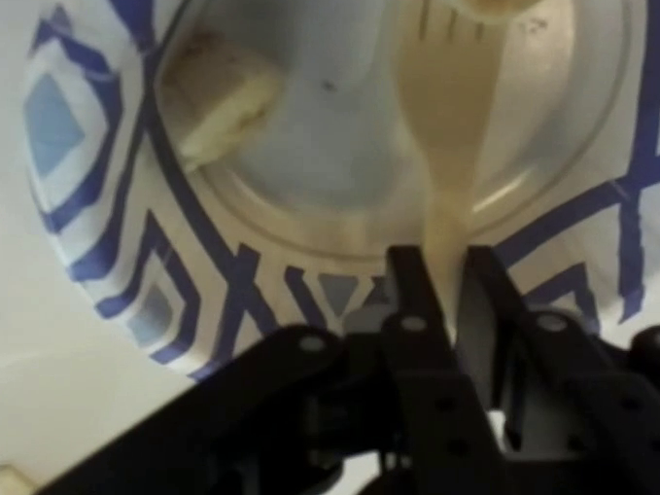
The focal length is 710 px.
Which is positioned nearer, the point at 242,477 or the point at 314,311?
the point at 242,477

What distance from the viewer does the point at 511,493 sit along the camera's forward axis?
80mm

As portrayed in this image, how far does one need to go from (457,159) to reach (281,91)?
4.4cm

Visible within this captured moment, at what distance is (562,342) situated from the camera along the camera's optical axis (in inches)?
4.87

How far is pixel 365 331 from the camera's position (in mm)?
139

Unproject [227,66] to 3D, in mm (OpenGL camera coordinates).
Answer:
(-22, 38, -149)

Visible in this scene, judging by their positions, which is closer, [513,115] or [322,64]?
[322,64]

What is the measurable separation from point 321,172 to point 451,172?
0.103 feet

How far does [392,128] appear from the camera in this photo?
0.170 meters

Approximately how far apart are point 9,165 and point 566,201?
5.25 inches

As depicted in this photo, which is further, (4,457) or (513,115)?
(4,457)

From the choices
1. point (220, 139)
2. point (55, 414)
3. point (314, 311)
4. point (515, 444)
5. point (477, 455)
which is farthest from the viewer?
point (55, 414)

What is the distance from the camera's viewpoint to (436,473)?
84mm

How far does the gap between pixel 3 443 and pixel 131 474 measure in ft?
0.486

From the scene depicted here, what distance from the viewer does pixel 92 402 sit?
21.1cm

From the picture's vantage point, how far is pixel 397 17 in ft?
0.508

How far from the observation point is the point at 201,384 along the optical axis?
0.359ft

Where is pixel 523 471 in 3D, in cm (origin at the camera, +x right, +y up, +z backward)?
(2.5, -2.9, -9.4)

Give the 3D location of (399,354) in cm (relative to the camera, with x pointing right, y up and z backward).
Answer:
(1.2, -1.8, -12.0)

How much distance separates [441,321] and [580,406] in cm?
3.7

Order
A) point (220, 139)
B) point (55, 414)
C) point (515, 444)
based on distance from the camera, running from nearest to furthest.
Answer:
point (515, 444) < point (220, 139) < point (55, 414)

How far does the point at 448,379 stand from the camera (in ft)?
0.342

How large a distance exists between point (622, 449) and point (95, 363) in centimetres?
15.0
